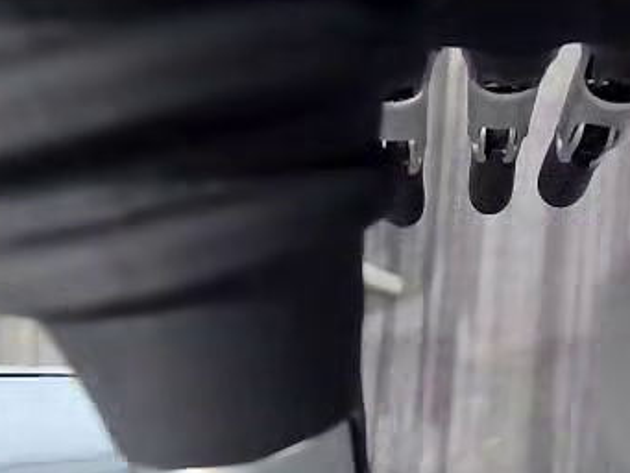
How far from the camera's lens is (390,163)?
6.3 cm

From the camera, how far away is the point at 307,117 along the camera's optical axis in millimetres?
54

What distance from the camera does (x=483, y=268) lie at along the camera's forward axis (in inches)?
24.95

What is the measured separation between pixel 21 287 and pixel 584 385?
0.598 meters

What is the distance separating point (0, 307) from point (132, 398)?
0.049 feet

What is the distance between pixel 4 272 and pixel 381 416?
66.0 centimetres

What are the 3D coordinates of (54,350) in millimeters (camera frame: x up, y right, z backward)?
(-200, -441, -1019)

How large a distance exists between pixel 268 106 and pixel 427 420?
0.641 meters

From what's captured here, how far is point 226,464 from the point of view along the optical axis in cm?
5.9

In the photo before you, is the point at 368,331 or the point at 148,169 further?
the point at 368,331

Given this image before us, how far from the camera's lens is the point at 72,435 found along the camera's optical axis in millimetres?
794

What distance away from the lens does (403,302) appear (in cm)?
68.3

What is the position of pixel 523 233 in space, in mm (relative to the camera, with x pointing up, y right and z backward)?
(6, 237, -616)

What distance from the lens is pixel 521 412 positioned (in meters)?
0.574

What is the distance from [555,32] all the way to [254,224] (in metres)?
0.065

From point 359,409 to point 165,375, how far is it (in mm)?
25

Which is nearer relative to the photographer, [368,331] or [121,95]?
[121,95]

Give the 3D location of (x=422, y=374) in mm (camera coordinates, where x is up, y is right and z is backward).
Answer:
(-165, 128, -651)

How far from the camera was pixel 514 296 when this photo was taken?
1.990 ft

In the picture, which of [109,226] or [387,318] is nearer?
[109,226]

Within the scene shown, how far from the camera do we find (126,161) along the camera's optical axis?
2.08 inches
